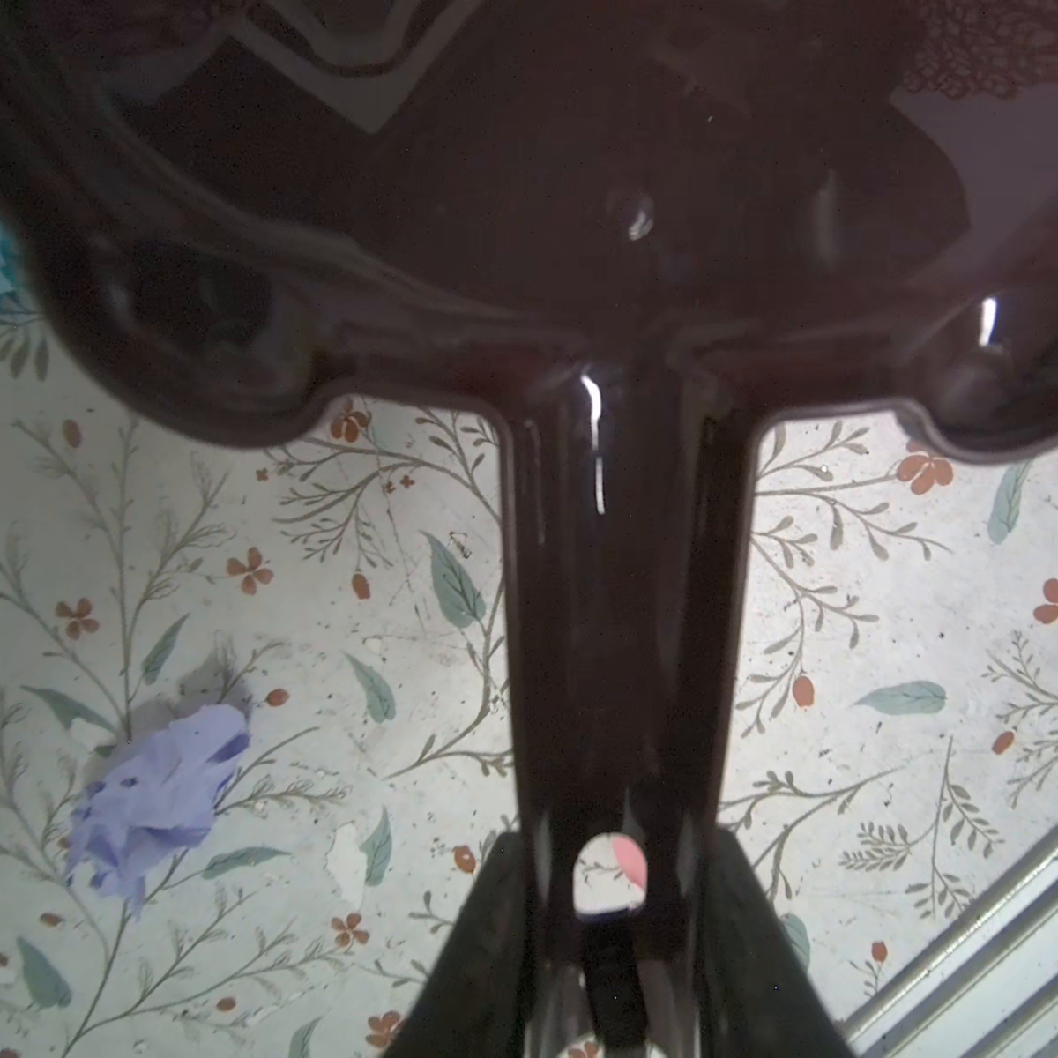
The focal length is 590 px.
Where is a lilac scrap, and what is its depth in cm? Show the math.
Pixel: (144, 813)
Opposite edges: (116, 765), (202, 839)
Apparent span = sqrt((202 - 116)^2 + (839 - 765)^2) = 113 px
Real span ≈ 3.8 cm
Distance from the camera = focal length * real span / apparent span = 590 * 3.8 / 113 = 19.8 cm
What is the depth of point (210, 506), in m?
0.19
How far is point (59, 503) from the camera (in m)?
0.19
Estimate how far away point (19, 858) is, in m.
0.22
